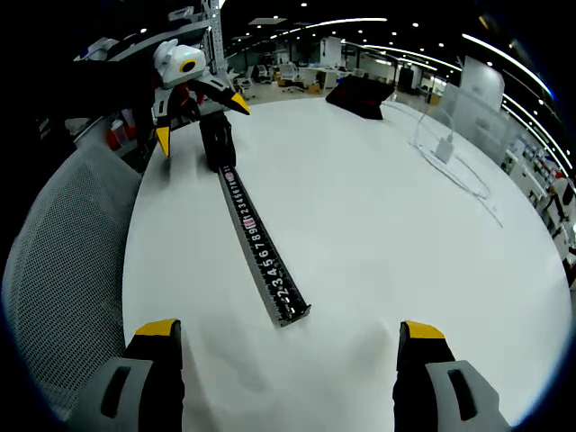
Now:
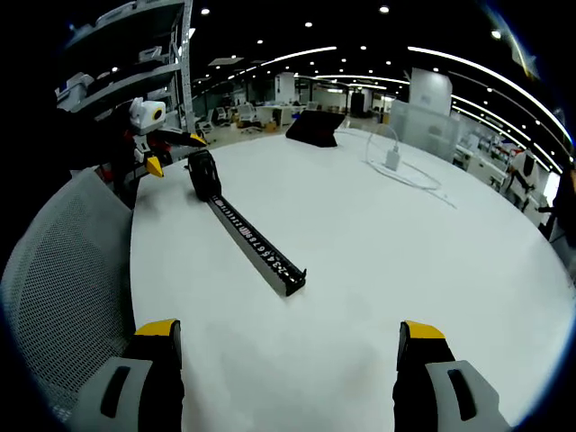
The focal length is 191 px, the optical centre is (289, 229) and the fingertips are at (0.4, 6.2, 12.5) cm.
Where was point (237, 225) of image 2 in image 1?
[242, 212]
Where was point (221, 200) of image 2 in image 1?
[233, 173]
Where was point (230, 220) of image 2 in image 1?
[236, 204]
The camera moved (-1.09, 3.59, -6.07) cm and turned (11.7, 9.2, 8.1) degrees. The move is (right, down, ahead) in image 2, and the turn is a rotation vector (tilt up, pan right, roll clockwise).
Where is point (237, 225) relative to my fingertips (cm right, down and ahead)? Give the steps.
Same point in image 1: (242, 212)
Lens distortion: small
Without the rotation = (242, 212) rotated by (-11.7, -9.2, -8.1) degrees = (208, 261)
Disparity in y = 261 − 225 = 36 px
Pixels from centre = 261 − 229 = 32 px
Depth = (focal length × move down − pixels from centre × move ahead) / disparity = (191 × 3.59 − 32 × (-6.07)) / 36 = (685.69 − (-194.24)) / 36 = 879.93 / 36 = 24.4 cm
Right of the camera ≈ -6.8 cm
Down from the camera ≈ -0.5 cm
From the fingertips = (right, down, depth) − fingertips = (-6.8, -0.5, 24.4) − (0.4, 6.2, 12.5) = (-7.2, -6.7, 11.9) cm
Would the fingertips close on that exact spot? no
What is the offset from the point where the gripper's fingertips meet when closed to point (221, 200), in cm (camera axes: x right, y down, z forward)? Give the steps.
Same point in image 1: (233, 173)
Lens distortion: small
Without the rotation = (233, 173) rotated by (-11.7, -9.2, -8.1) degrees = (195, 222)
Disparity in x = 195 − 221 = -26 px
Pixels from centre = 195 − 289 = -94 px
Depth = (focal length × move right − pixels from centre × move ahead) / disparity = (191 × (-1.09) − (-94) × (-6.07)) / (-26) = (-208.19 − 570.58) / (-26) = -778.77 / (-26) = 30.0 cm
Right of the camera ≈ -11.1 cm
Down from the camera ≈ -4.8 cm
From the fingertips = (right, down, depth) − fingertips = (-11.1, -4.8, 30.0) − (0.4, 6.2, 12.5) = (-11.5, -11.0, 17.5) cm
Would the fingertips close on that exact spot? no
